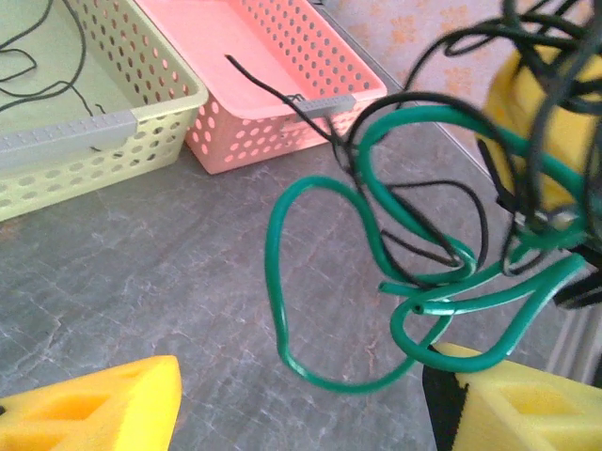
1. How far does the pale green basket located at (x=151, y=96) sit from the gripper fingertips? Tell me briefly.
About 29.4 cm.
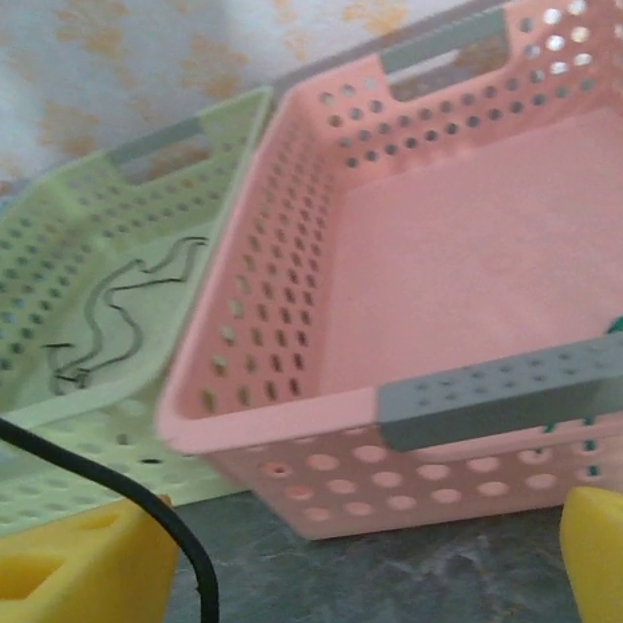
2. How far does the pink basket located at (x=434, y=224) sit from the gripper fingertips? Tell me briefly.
About 24.3 cm.
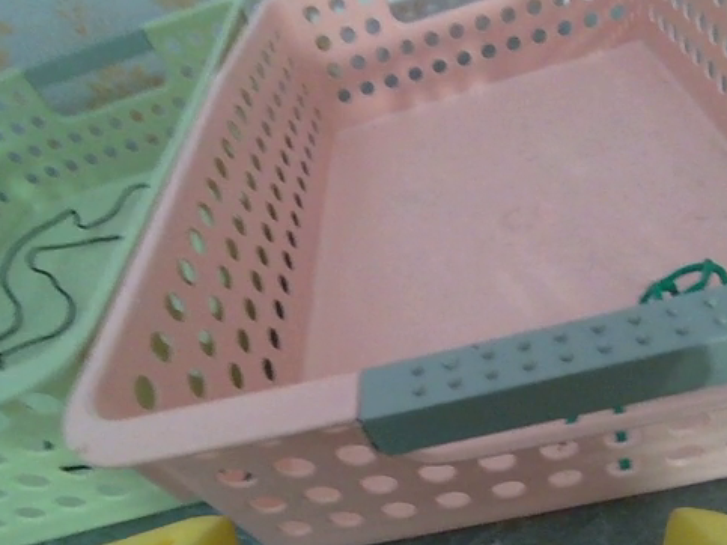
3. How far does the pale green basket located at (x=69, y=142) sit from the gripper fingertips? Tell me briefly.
About 39.3 cm.
